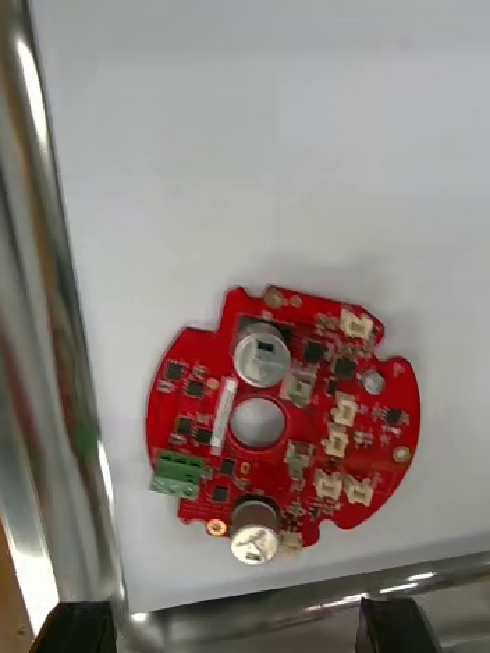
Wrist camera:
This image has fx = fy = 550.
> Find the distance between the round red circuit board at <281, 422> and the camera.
It's roughly 7.2 inches from the lens.
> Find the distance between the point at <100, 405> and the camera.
It's roughly 7.0 inches from the lens.
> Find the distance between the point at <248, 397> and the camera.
It's roughly 7.0 inches from the lens.
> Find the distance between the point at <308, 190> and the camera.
It's roughly 6.6 inches from the lens.
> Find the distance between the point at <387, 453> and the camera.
It's roughly 7.2 inches from the lens.
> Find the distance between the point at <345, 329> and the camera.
It's roughly 6.7 inches from the lens.
